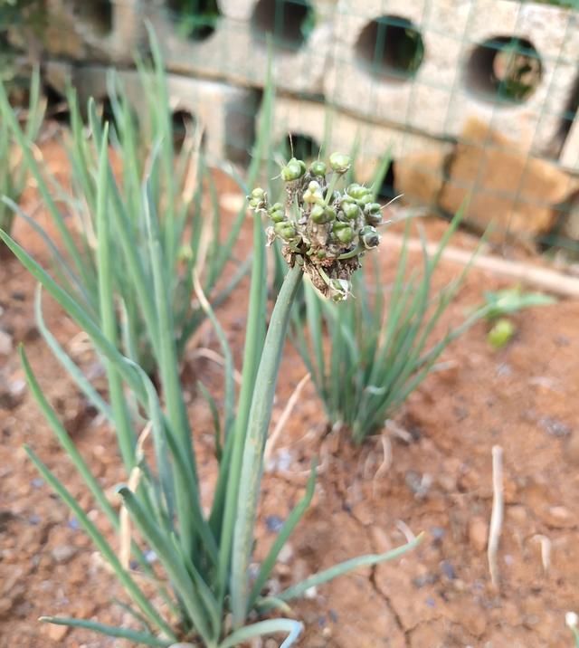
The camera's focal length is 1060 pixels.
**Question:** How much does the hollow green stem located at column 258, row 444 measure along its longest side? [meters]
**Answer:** 0.25 meters.

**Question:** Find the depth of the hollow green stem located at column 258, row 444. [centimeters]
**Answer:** 73 centimeters.

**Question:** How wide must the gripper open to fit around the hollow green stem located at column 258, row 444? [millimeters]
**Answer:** 11 millimeters.

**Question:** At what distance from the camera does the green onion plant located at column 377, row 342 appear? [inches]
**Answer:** 40 inches.

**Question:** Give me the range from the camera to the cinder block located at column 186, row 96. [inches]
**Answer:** 62 inches.

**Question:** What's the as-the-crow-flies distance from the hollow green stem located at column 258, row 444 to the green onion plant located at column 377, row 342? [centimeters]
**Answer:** 30 centimeters.

